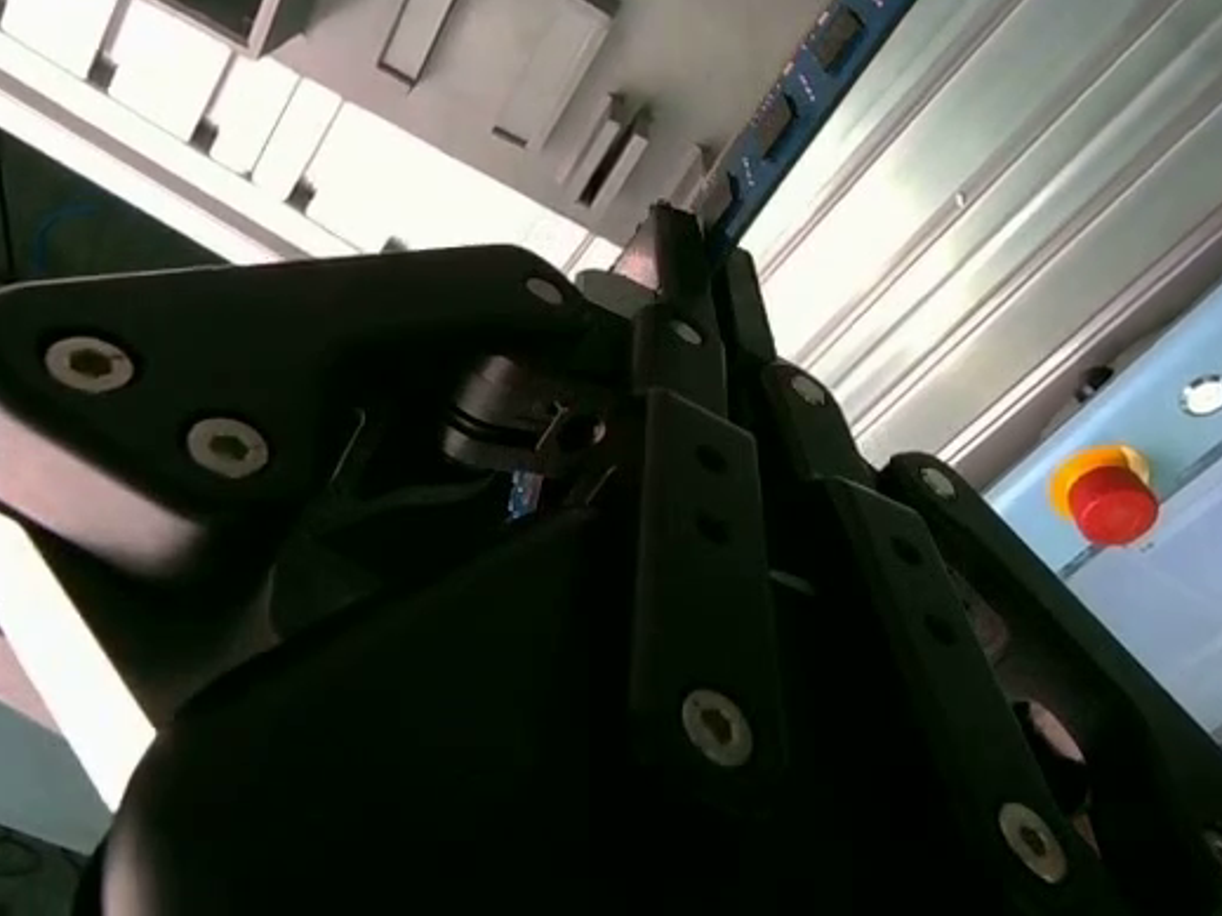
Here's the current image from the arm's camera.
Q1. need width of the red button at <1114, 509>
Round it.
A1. About 3 cm.

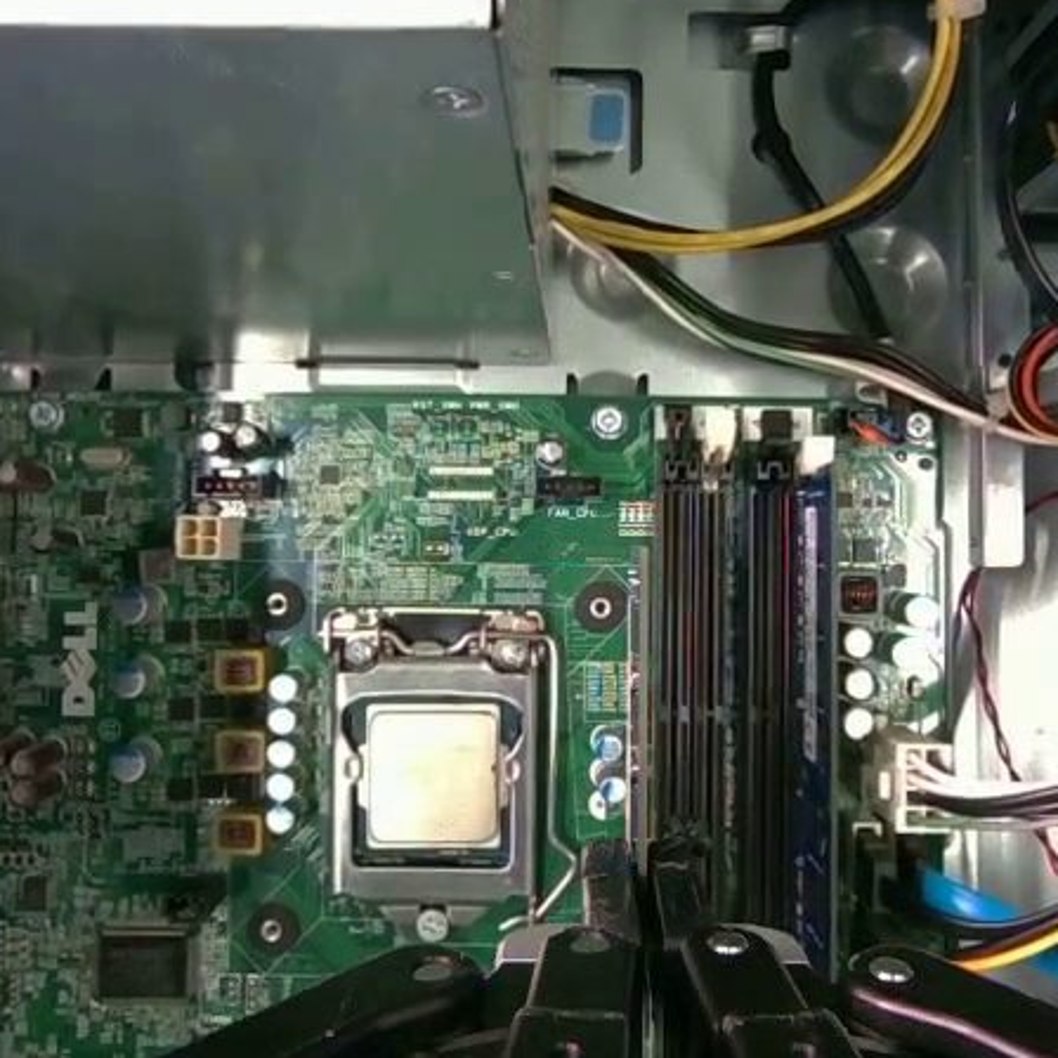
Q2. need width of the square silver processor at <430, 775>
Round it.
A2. About 3 cm.

